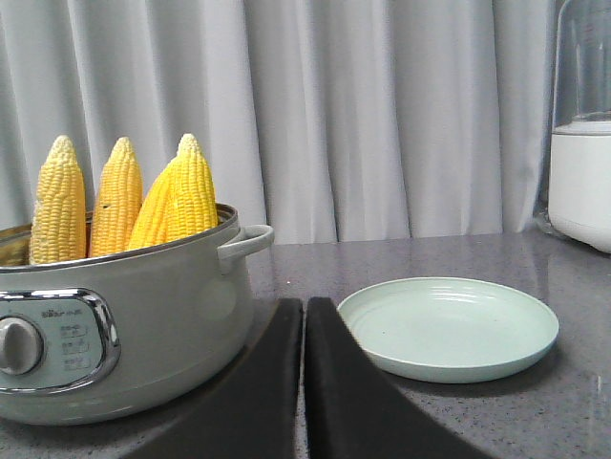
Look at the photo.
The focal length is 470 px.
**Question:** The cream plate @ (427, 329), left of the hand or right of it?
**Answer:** right

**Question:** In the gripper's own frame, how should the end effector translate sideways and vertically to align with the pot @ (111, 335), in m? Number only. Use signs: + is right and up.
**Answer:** [-0.132, -0.125]

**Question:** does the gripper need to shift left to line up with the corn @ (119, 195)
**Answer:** Yes.

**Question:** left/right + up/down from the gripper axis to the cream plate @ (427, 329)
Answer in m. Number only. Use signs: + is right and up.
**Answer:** [0.121, -0.198]

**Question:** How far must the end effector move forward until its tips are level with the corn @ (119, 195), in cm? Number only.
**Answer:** 36.9

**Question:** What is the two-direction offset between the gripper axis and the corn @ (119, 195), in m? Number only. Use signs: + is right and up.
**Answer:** [-0.188, -0.088]

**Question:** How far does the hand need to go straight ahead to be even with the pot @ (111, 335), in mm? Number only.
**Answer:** 177

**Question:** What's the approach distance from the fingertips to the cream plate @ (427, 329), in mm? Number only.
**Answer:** 287

